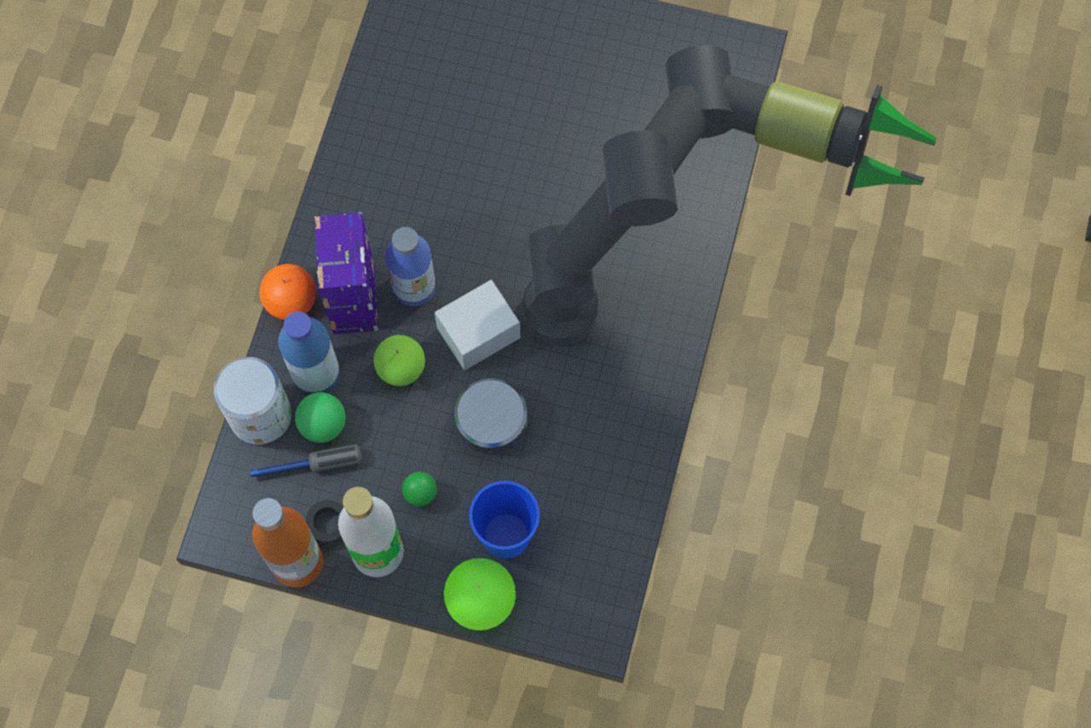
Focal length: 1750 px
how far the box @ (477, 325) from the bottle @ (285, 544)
~0.37 m
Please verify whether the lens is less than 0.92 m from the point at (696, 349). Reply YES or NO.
NO.
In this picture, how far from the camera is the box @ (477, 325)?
It's roughly 2.06 m from the lens.
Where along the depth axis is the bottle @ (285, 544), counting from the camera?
Depth: 1.86 m.
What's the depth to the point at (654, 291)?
Roughly 2.13 m from the viewpoint.
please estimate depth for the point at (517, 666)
2.79 m from the camera.
